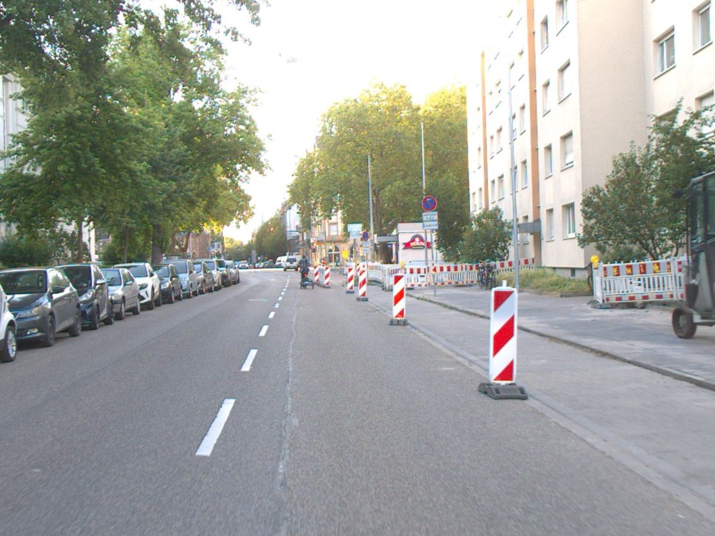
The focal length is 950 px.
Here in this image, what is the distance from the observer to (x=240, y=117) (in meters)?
64.8

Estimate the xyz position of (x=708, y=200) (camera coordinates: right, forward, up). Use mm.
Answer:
(5582, 15317, 1023)

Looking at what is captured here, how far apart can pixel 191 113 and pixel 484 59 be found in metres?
20.5

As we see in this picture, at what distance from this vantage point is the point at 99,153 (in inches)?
1531

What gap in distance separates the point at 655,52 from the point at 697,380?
2709 centimetres

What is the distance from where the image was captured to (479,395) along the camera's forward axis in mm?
11009

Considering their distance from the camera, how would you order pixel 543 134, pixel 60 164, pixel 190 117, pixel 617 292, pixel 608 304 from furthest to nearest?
pixel 190 117
pixel 543 134
pixel 60 164
pixel 617 292
pixel 608 304

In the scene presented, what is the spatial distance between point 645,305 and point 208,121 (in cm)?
4136

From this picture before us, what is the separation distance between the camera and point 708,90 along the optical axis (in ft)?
100

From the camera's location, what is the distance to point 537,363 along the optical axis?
551 inches

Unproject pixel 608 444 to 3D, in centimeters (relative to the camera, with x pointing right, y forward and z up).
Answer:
(213, 816, -142)

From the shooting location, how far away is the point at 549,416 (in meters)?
9.54

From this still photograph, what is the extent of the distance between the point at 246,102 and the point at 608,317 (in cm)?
4875

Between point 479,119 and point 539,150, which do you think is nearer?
point 539,150

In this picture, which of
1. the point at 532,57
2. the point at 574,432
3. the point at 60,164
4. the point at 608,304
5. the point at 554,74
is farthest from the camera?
the point at 532,57

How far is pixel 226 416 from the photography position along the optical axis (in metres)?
9.37

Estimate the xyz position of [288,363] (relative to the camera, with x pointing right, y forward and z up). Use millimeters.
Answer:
(-1065, 14561, -1397)

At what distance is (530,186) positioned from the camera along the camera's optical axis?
159 ft

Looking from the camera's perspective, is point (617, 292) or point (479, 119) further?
point (479, 119)

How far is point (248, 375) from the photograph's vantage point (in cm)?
1281

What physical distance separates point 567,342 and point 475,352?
6.28ft

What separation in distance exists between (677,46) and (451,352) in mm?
21369

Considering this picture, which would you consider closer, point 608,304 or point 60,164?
point 608,304
